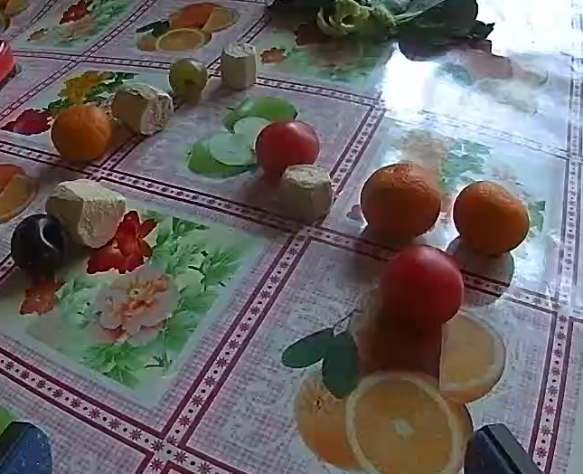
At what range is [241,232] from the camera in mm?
259

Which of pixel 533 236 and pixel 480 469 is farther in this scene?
pixel 533 236

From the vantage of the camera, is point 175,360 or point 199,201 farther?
point 199,201

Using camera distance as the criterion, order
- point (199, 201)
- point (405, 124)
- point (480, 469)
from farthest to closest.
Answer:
point (405, 124), point (199, 201), point (480, 469)

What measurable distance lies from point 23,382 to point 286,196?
144mm

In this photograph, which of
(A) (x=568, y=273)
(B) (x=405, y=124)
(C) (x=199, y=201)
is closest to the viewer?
(A) (x=568, y=273)

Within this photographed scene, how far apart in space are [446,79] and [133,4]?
30.1 centimetres

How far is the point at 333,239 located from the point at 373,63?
176 mm

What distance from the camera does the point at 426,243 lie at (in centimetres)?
25.1

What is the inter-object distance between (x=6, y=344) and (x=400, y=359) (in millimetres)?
163

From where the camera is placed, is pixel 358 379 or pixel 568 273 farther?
pixel 568 273

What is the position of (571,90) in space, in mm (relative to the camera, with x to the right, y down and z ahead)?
(195, -104, 343)

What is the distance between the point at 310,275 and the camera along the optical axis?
0.785 ft

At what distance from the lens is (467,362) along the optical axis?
0.204 meters

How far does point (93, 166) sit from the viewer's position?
0.302 m

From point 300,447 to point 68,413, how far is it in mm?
88

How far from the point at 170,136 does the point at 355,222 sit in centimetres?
12.9

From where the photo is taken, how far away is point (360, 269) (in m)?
0.241

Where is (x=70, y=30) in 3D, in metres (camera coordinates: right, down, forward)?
(-0.201, -0.195, 0.462)

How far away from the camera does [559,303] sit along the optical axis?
22.2 cm

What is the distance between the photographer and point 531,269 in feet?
0.783

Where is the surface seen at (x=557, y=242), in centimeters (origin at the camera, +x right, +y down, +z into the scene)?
(13.0, 0.1, 25.0)

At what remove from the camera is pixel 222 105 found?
1.132 feet
